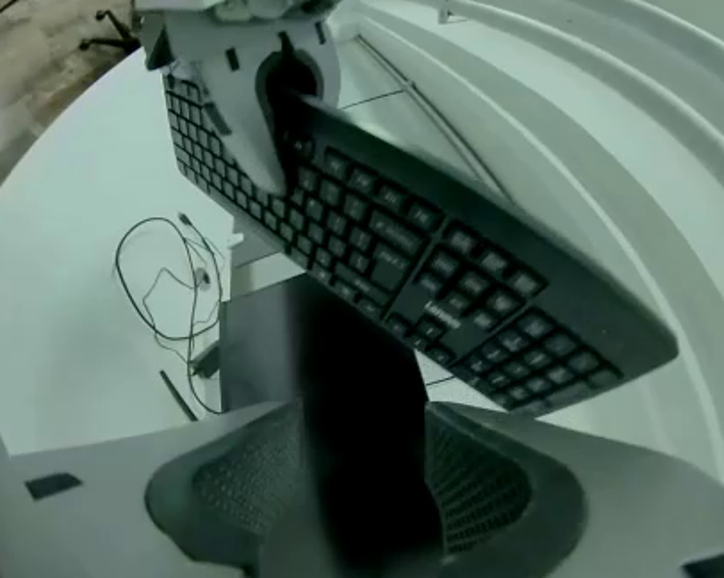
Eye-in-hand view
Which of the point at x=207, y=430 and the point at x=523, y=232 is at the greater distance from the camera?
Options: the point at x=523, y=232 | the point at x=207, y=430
the point at x=523, y=232
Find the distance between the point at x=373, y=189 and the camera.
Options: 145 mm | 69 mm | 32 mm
145 mm
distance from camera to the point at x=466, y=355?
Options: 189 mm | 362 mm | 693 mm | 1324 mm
189 mm
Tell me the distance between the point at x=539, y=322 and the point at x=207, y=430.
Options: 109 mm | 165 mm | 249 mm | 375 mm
165 mm
